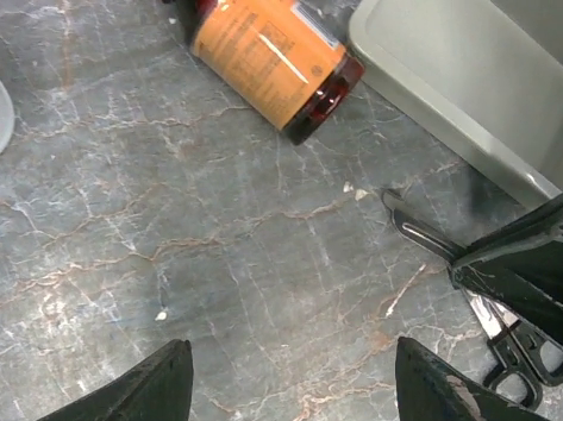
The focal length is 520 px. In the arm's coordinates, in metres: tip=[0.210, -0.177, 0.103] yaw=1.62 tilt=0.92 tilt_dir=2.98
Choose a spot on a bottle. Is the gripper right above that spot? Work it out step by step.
Bottle: at (263, 44)
Where the gripper would land: (241, 328)
Offset right in the picture ≈ 0.003 m
Offset up in the picture ≈ 0.112 m
Picture right, in the arm's axes = (cos(yaw), sin(yaw)) = (cos(1.62), sin(1.62)) = (-0.049, 0.999)
Picture up, in the arm's axes = (-sin(yaw), cos(yaw)) = (-0.999, -0.049)
Move = offset right × picture right + offset up × picture up = 0.003 × (-0.049, 0.999) + 0.112 × (-0.999, -0.049) = (-0.112, -0.002) m
Target = tip + move = (0.210, -0.177) + (-0.112, -0.002) = (0.098, -0.179) m
Distance to move = √((-0.112)² + (-0.002)²) = 0.112 m
Lined up (within 0.02 m)? 0.112 ≥ 0.02, so no
